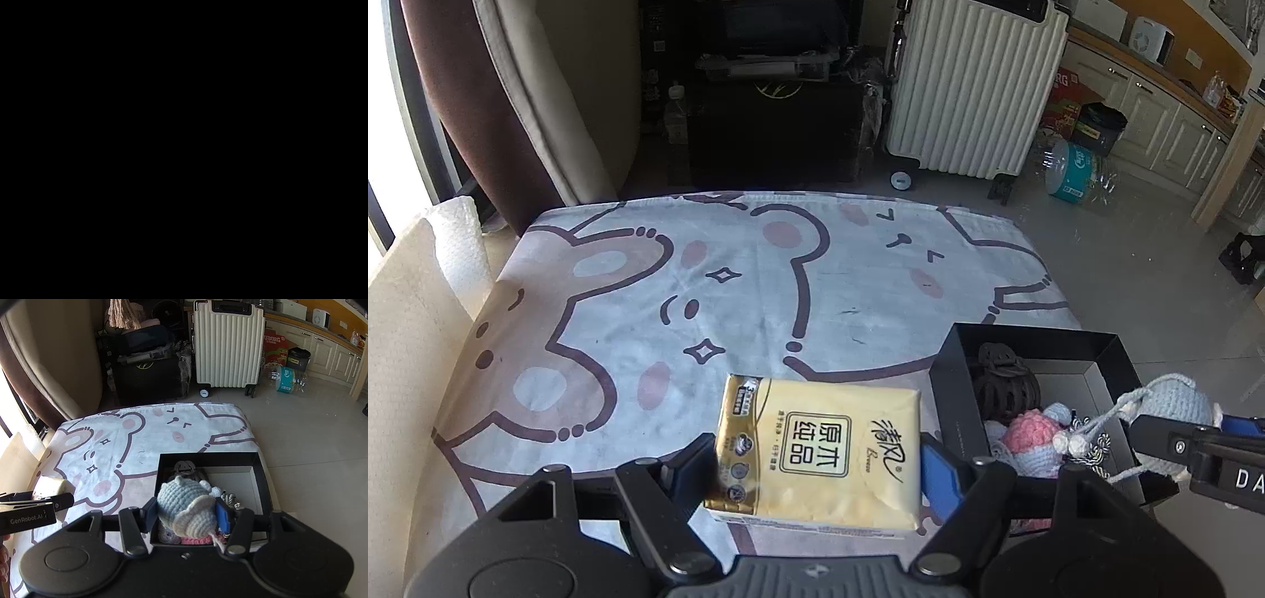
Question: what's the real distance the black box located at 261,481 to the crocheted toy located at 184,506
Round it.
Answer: 0.23 meters

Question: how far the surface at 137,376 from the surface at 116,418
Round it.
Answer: 0.34 meters

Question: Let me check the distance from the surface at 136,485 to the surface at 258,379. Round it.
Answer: 1.05 meters

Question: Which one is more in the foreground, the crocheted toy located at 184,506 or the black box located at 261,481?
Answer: The crocheted toy

